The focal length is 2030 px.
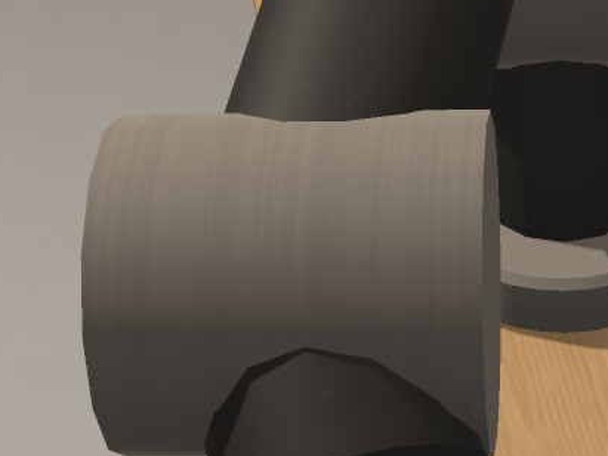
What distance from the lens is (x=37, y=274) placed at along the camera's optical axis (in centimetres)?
241.0

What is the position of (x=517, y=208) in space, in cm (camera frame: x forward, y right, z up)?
(96.0, 10.1, 0.9)

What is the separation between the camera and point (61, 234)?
8.075 ft

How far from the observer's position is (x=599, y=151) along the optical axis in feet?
3.05

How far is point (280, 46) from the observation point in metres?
0.65

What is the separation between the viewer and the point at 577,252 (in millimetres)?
956

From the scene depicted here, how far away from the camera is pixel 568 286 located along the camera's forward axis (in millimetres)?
943

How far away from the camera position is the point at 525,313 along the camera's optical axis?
0.96 meters

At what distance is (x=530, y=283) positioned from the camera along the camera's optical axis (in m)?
0.95

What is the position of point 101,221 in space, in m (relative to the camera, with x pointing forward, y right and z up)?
(0.606, -0.060, 0.002)

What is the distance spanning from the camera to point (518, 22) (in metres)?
0.87

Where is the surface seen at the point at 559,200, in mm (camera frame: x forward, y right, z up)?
(946, 119, 13)
